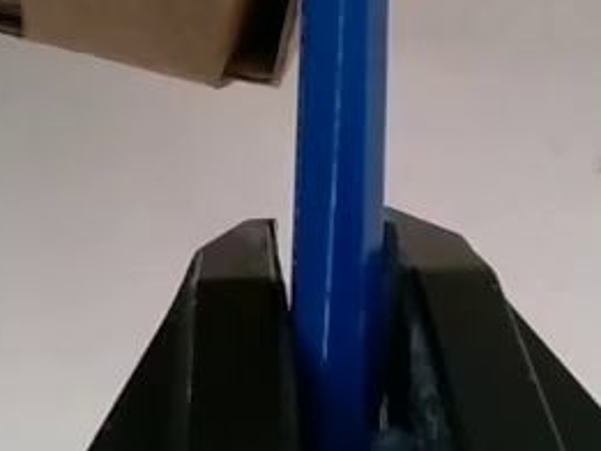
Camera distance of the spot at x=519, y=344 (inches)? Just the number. 3
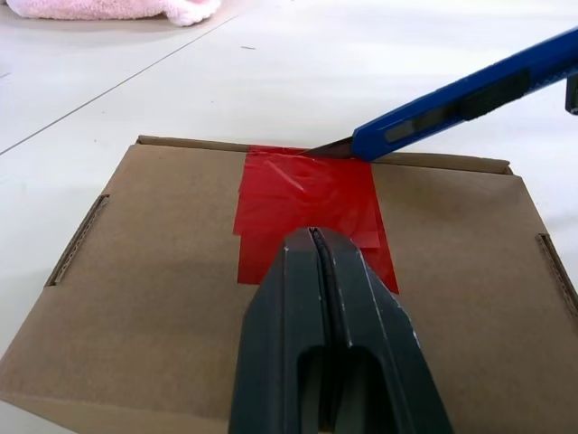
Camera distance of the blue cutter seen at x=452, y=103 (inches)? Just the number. 5
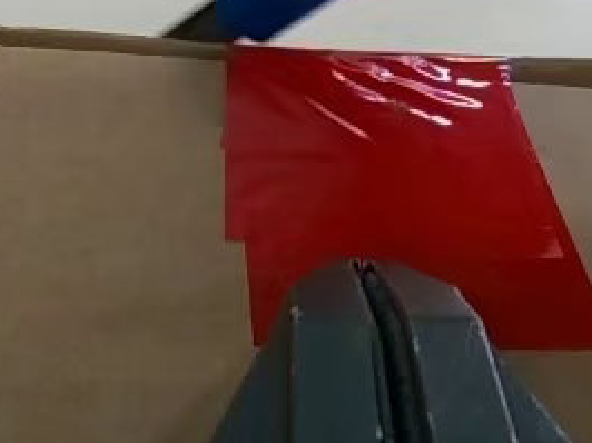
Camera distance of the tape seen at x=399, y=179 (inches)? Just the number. 5
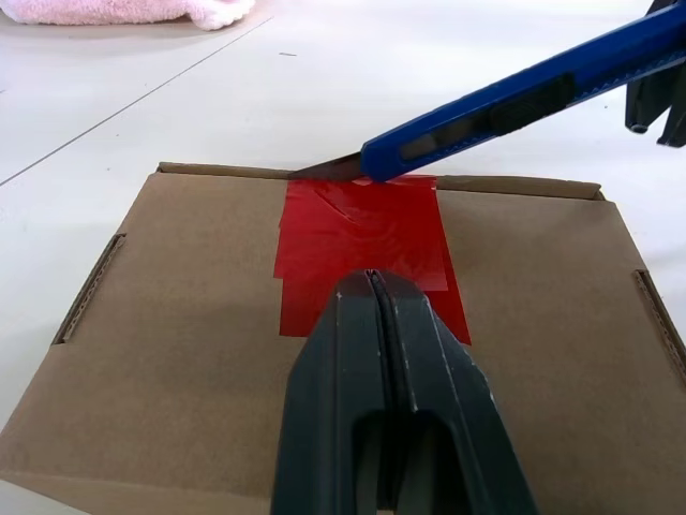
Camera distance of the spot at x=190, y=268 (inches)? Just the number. 4
